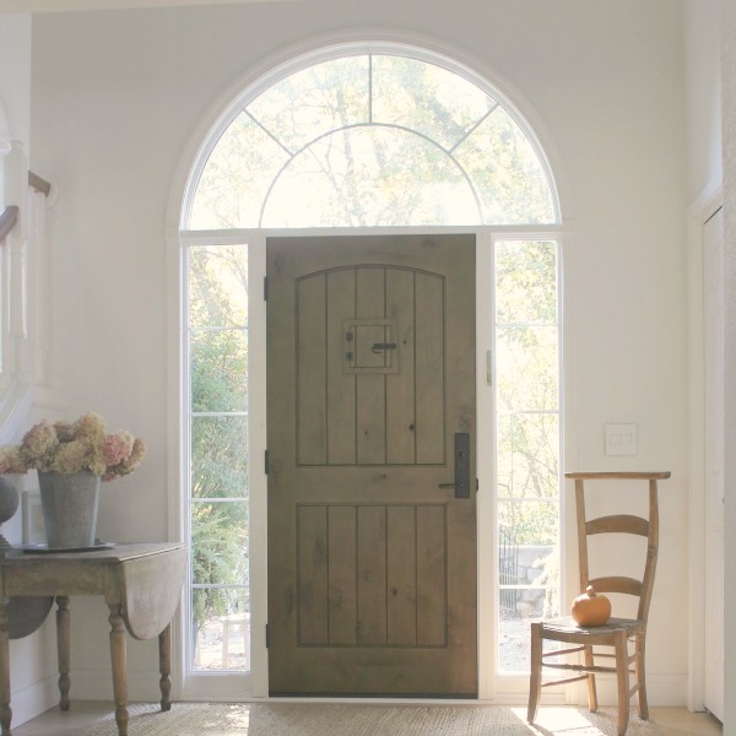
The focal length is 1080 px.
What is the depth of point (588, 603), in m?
4.09
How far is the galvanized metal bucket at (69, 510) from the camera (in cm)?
406.6
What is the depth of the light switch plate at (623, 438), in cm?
453.9
